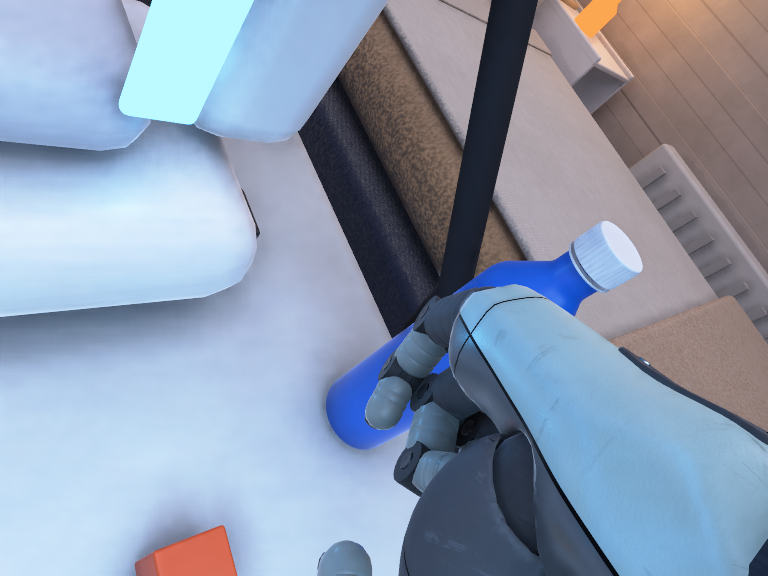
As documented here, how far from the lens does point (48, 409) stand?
306 millimetres

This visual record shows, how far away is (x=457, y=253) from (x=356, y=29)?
0.236m

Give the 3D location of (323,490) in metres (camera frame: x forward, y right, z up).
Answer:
(0.384, -0.046, -0.152)

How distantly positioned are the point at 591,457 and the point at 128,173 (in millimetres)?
306

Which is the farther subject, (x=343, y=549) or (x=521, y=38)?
(x=521, y=38)

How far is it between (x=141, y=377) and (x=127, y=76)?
0.646ft

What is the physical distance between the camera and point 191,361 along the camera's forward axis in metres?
0.374

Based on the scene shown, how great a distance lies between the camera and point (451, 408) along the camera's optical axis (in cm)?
17.4

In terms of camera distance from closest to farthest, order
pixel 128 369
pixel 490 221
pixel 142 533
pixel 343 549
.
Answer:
pixel 343 549 < pixel 142 533 < pixel 128 369 < pixel 490 221

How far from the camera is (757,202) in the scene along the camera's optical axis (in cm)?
238.4

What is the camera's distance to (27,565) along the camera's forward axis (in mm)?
265

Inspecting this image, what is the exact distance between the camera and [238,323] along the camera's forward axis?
1.359 feet

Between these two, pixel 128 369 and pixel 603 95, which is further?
pixel 603 95

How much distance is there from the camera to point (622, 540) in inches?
2.72

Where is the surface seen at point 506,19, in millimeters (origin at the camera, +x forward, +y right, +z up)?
(379, 91, 200)

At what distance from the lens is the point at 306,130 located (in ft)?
5.324

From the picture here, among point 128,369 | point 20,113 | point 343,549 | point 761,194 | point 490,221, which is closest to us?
point 343,549

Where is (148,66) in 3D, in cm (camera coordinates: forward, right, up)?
(23.7, -11.0, 10.3)

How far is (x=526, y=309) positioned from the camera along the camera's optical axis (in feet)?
0.401

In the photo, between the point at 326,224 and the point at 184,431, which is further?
the point at 326,224

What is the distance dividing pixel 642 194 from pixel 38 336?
2274 mm

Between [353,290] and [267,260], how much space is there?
0.093 metres

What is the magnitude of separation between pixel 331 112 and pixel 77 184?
1409mm
